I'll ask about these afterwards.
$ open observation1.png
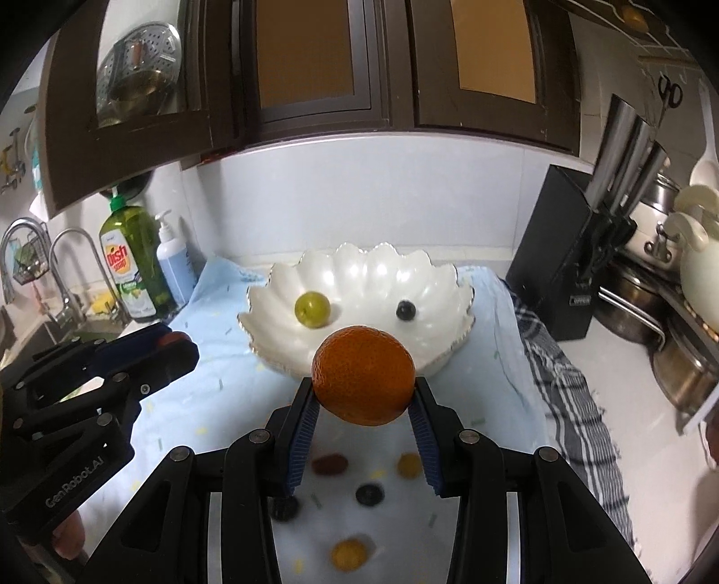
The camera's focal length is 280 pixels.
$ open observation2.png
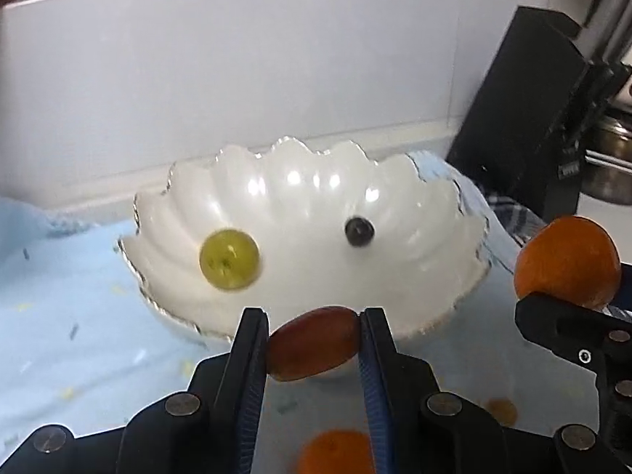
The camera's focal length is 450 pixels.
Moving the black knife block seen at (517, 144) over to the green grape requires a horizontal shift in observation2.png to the left.
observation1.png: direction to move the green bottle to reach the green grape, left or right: right
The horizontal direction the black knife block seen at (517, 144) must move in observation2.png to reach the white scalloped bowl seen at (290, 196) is left.
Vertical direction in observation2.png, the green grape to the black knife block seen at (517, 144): up.
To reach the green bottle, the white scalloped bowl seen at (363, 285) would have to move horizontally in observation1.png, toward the left.
